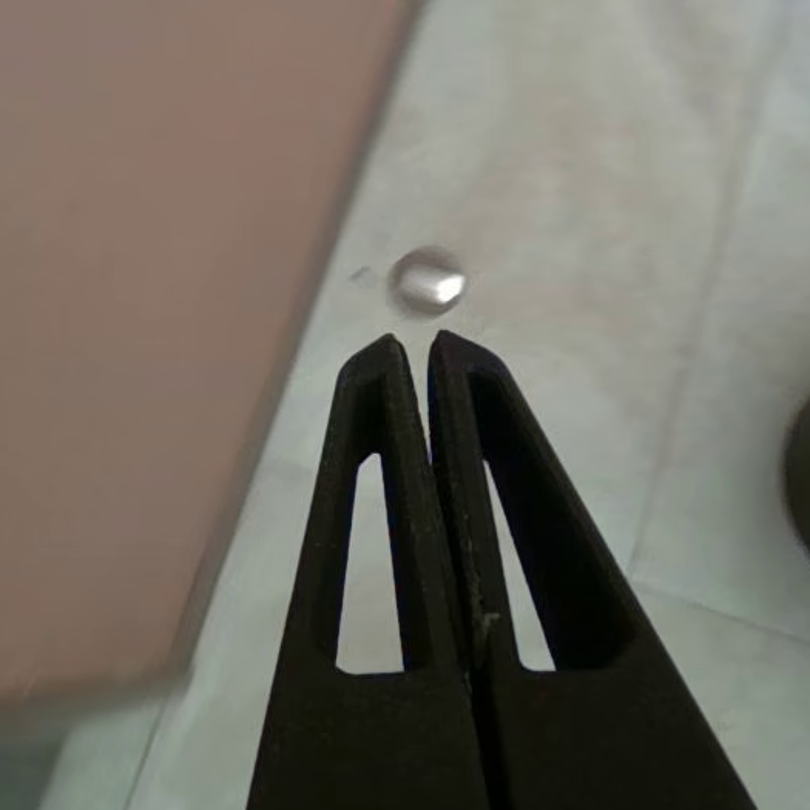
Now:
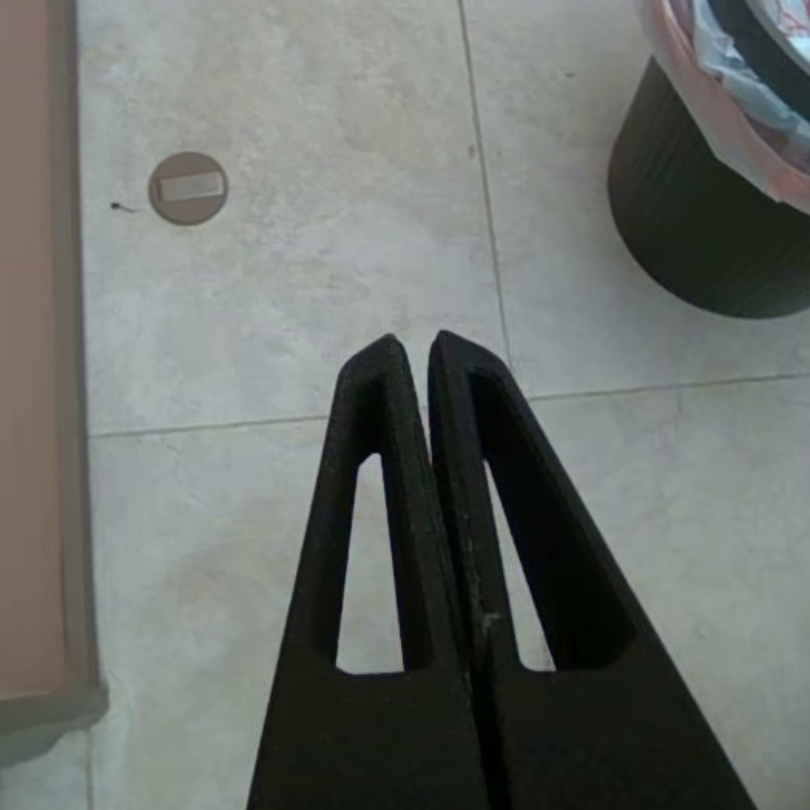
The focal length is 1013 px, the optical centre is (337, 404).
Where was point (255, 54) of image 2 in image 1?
[529, 187]
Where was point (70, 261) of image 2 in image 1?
[305, 309]
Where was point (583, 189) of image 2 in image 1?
[766, 424]
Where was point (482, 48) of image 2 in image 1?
[729, 261]
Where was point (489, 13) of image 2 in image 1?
[749, 231]
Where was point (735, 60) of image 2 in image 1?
out of view
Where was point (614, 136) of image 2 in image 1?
out of view
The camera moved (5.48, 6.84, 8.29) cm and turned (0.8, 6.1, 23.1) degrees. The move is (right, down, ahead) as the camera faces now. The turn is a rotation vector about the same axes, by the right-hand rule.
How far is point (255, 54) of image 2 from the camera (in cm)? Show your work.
Match in image 1: (529, 187)
Lens distortion: small
With the camera's turn undone = (529, 187) rotated by (-0.8, -6.1, -23.1) degrees = (326, 168)
Disparity in y = 168 − 54 = 114 px
Pixels from centre = 168 − 404 = -236 px
Depth = (focal length × move down − pixels from centre × move ahead) / disparity = (1013 × 6.84 − (-236) × 8.29) / 114 = (6928.92 − (-1956.44)) / 114 = 8885.36 / 114 = 77.9 cm
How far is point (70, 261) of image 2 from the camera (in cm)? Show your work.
Match in image 1: (305, 309)
Lens distortion: small
With the camera's turn undone = (305, 309) rotated by (-0.8, -6.1, -23.1) degrees = (167, 364)
Disparity in y = 364 − 261 = 103 px
Pixels from centre = 364 − 404 = -40 px
Depth = (focal length × move down − pixels from centre × move ahead) / disparity = (1013 × 6.84 − (-40) × 8.29) / 103 = (6928.92 − (-331.6)) / 103 = 7260.52 / 103 = 70.5 cm
